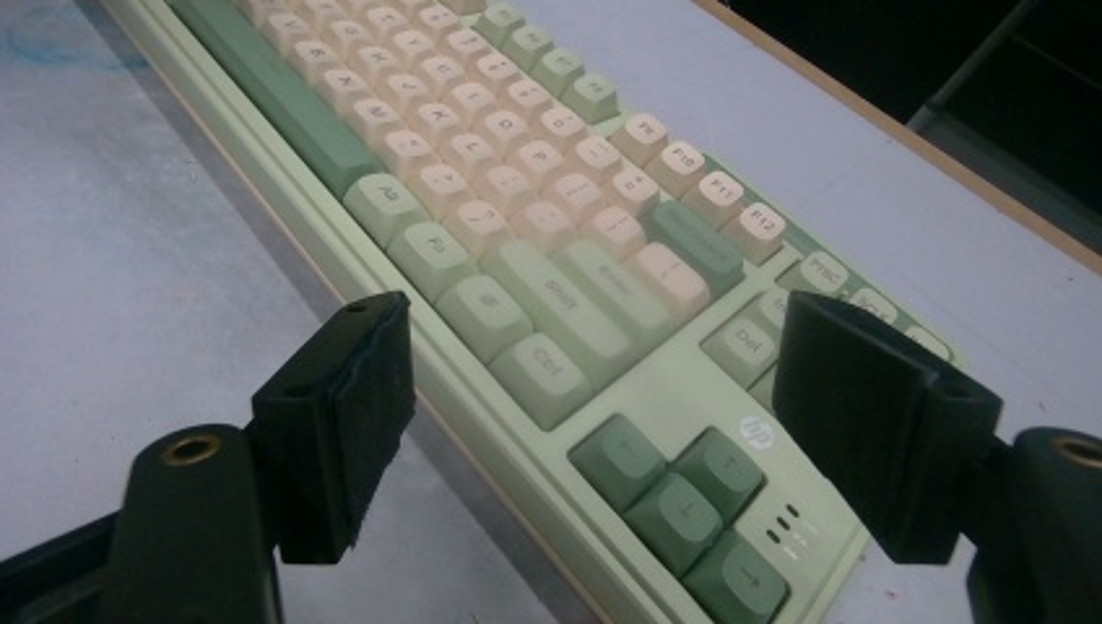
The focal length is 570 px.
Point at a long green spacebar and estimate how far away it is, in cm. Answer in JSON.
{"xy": [318, 136], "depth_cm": 17.5}
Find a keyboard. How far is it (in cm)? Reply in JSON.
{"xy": [463, 178], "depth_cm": 18.6}
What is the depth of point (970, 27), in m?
1.300
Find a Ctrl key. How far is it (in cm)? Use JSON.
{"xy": [534, 370], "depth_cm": 14.3}
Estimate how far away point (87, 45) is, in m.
0.212
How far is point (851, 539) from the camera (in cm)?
14.3
